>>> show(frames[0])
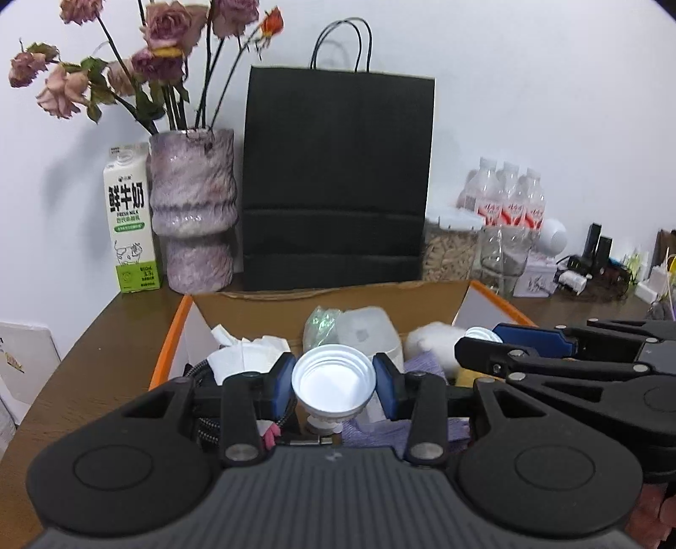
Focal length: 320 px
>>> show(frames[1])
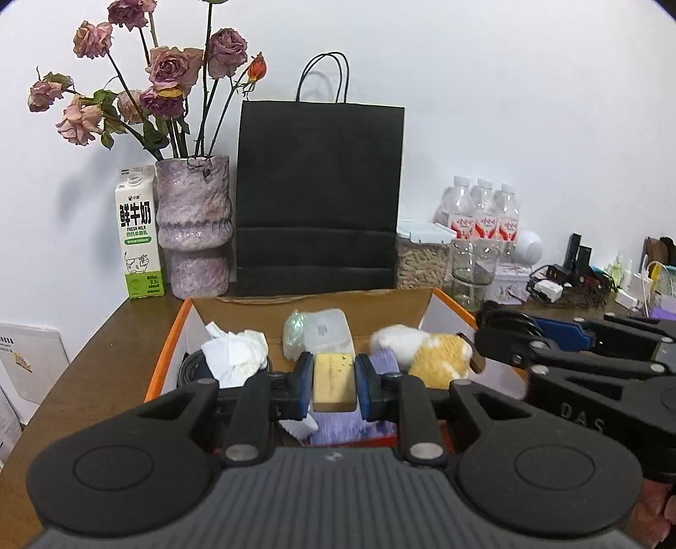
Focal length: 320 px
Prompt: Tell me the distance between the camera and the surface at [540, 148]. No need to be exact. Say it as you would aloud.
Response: Five hundred seventy-five millimetres.

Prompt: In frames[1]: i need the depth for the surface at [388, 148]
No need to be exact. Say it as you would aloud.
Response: Four hundred forty-two millimetres.

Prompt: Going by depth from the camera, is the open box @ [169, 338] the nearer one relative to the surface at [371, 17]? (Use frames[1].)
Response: Yes.

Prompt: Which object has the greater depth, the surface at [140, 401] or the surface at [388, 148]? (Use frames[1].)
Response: The surface at [388, 148].

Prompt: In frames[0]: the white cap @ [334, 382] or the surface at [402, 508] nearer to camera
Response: The surface at [402, 508].

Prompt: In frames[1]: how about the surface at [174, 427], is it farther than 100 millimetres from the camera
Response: No.

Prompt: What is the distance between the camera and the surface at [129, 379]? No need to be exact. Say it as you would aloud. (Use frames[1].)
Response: Three hundred six millimetres.

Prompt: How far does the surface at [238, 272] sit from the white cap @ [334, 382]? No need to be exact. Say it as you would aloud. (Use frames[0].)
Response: Four hundred fifteen millimetres.

